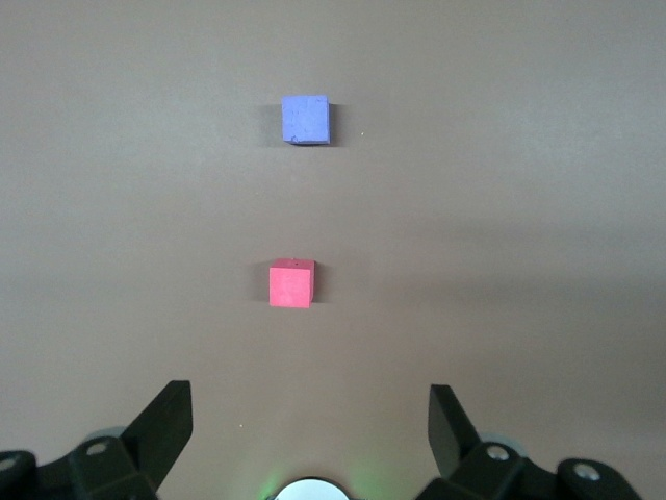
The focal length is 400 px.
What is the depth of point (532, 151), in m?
0.595
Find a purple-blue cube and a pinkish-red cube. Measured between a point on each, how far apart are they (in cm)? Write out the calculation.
Purple-blue cube: at (304, 111), depth ≈ 53.8 cm
Pinkish-red cube: at (292, 275), depth ≈ 58.1 cm
Difference in the image plane ≈ 22.1 cm
Depth difference = 58.1 − 53.8 = 4.3 cm
Straight-line distance = √(difference in the image plane² + depth difference²) = √(22.1² + 4.3²) = 22.5 cm
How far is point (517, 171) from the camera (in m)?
0.601
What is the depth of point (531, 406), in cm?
67.5
